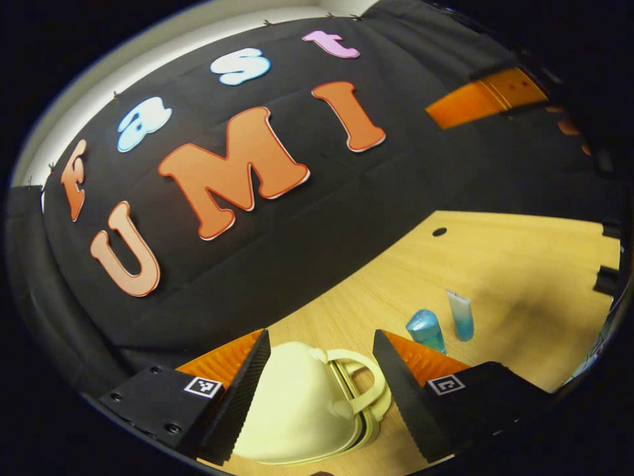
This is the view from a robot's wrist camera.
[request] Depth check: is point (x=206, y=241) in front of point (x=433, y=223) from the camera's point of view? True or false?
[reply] True.
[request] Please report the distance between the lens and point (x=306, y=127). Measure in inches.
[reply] 24 in.
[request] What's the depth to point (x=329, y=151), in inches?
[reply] 25 in.
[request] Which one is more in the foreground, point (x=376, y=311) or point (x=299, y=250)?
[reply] Point (x=376, y=311).
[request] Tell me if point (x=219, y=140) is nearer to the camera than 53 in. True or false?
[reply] True.
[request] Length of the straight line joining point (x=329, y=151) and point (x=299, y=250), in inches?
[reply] 15 in.
